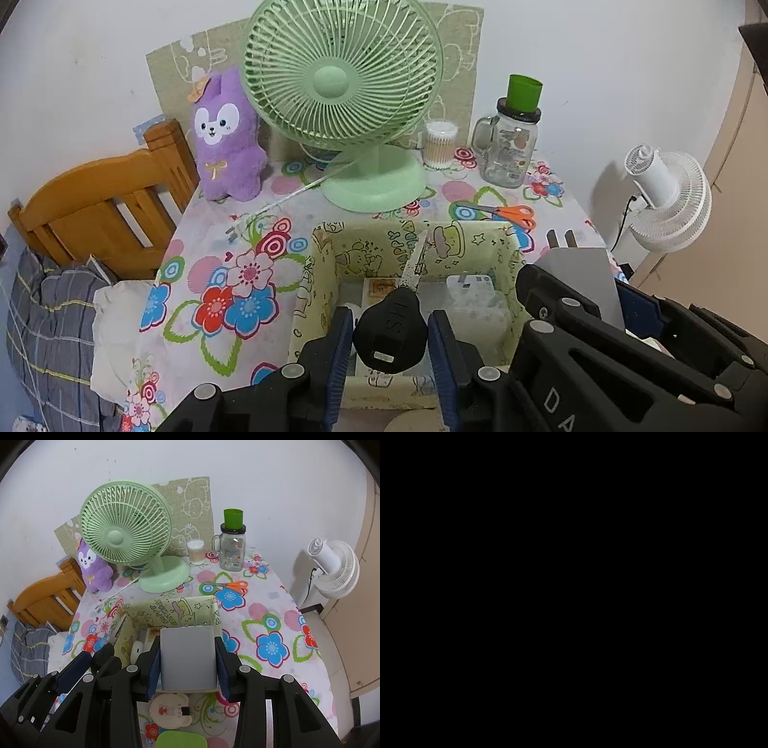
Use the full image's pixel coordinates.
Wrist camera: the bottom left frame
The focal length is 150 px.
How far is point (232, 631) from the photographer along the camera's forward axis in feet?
1.04

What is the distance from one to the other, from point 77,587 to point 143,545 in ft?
1.58

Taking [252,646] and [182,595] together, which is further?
[182,595]

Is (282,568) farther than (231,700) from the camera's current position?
Yes

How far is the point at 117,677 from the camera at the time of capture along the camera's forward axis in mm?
64

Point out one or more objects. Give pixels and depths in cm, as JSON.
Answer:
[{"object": "flat grey rectangular block", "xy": [188, 657], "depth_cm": 9.4}, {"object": "flowered table", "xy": [274, 631], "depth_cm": 29.7}]

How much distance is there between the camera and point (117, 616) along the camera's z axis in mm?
269

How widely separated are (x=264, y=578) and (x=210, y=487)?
1.108 ft

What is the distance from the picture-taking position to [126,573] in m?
0.54

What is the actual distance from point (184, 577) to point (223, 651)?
373mm

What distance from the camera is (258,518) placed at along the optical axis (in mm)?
471

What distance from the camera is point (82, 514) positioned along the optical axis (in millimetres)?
226

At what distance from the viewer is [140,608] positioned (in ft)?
0.93

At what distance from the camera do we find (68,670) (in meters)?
0.09

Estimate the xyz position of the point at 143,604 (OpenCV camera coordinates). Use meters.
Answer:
(-0.090, 0.019, 0.279)

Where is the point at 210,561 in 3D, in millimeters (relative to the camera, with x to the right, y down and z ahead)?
(71, -111, 504)

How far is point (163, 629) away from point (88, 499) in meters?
0.30
